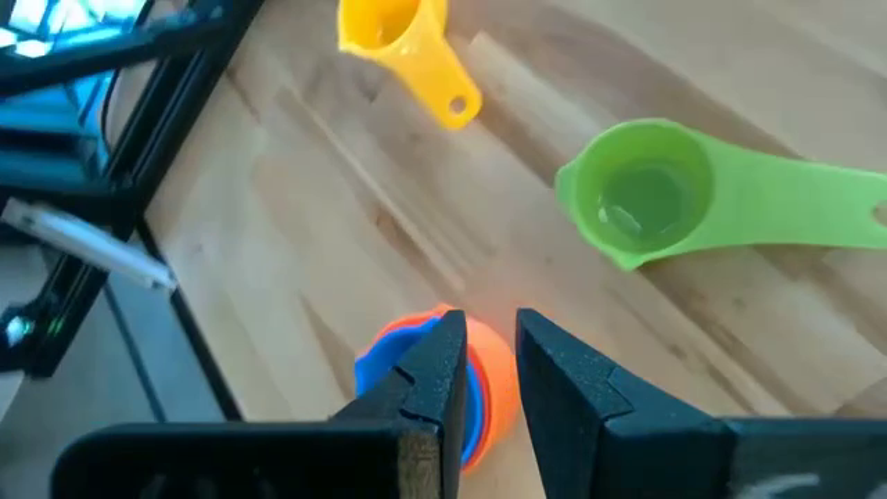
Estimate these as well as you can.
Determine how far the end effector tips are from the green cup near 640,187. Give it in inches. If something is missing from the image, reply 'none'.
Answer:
6.4
